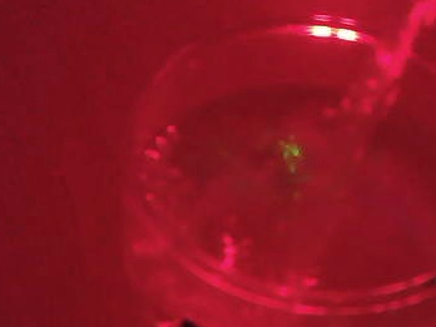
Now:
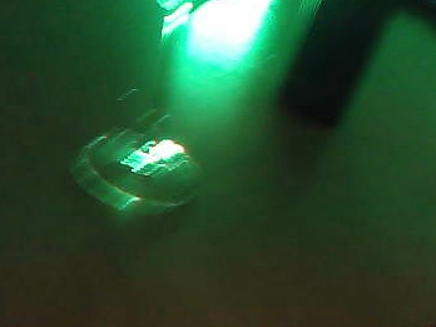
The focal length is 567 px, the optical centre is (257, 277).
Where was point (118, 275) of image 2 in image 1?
out of view
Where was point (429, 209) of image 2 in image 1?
out of view
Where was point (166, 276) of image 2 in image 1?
out of view
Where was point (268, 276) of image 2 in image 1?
out of view
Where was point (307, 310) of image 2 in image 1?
out of view
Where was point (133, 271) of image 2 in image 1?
out of view
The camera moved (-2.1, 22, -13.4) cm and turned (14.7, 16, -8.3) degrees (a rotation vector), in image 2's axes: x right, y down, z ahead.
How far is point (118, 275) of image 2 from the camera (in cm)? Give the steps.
Same point in image 1: out of view, so can't triangulate
Estimated depth ≈ 29.4 cm
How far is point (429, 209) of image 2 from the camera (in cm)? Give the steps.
Same point in image 1: out of view, so can't triangulate
Estimated depth ≈ 45.9 cm
